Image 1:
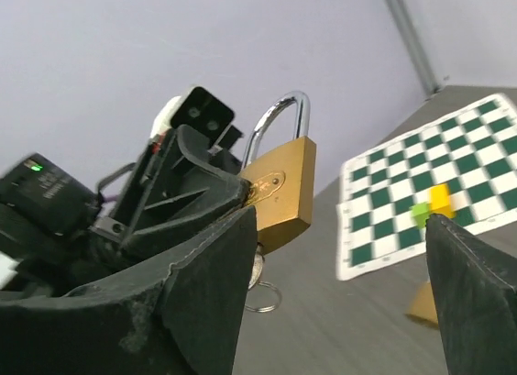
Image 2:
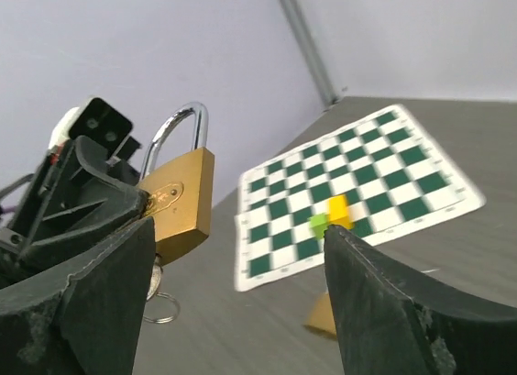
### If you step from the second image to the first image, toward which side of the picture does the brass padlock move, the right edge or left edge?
right edge

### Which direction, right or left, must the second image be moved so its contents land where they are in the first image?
right

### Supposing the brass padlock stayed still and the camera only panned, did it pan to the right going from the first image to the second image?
yes

